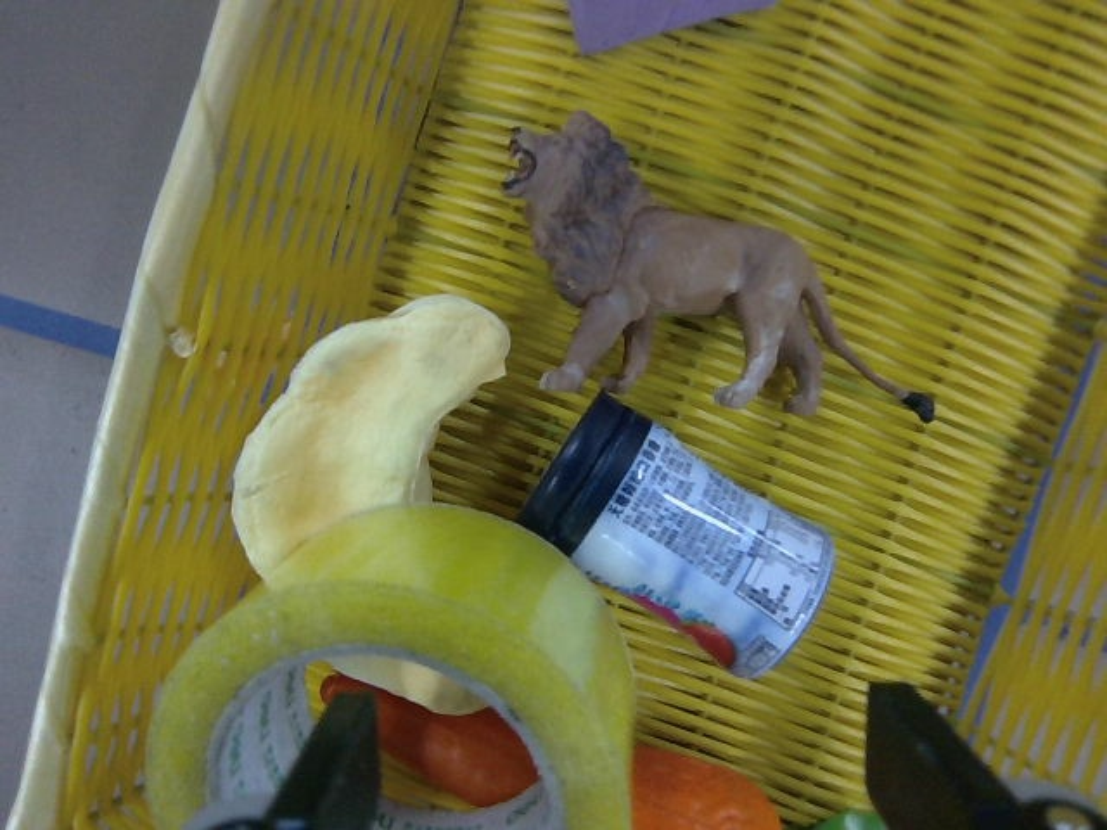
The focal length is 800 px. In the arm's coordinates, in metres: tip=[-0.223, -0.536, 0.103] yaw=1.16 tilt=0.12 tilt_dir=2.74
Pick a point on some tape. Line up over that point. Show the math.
Tape: at (452, 588)
Going straight down, the gripper lands at: (612, 683)
Error right in the image ≈ -0.034 m
Error up in the image ≈ 0.022 m
Image right, in the arm's axes = (cos(yaw), sin(yaw)) = (cos(1.16), sin(1.16)) = (0.399, 0.917)
Image up, in the arm's axes = (-sin(yaw), cos(yaw)) = (-0.917, 0.399)
Move = error right × image right + error up × image up = -0.034 × (0.399, 0.917) + 0.022 × (-0.917, 0.399) = (-0.034, -0.022) m
New position = tip + move = (-0.223, -0.536) + (-0.034, -0.022) = (-0.257, -0.558) m
Distance to move = √((-0.034)² + (-0.022)²) = 0.040 m
Lined up before moving (within 0.02 m)? 0.040 ≥ 0.02, so no
